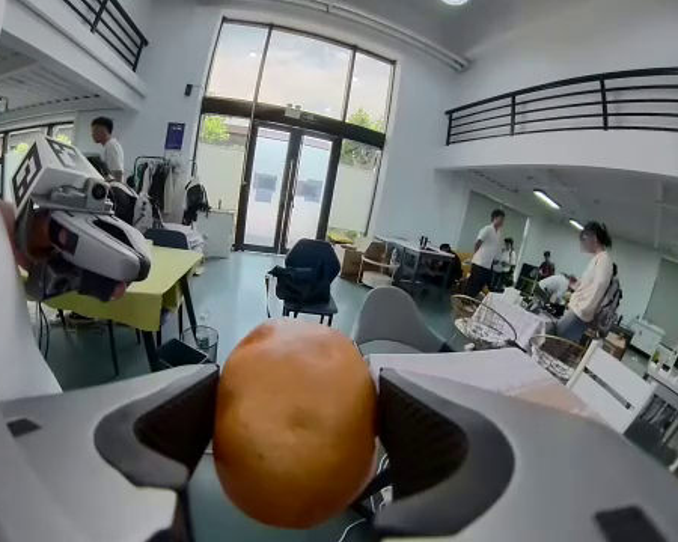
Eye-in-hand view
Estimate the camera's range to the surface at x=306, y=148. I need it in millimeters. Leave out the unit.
3819
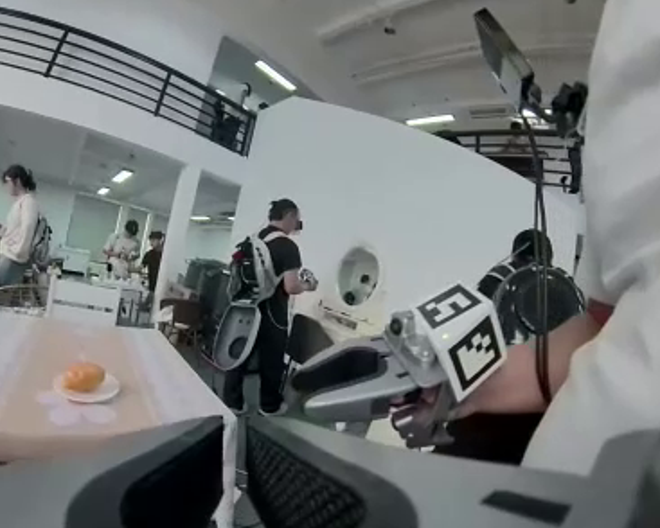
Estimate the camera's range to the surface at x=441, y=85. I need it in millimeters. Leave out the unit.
5919
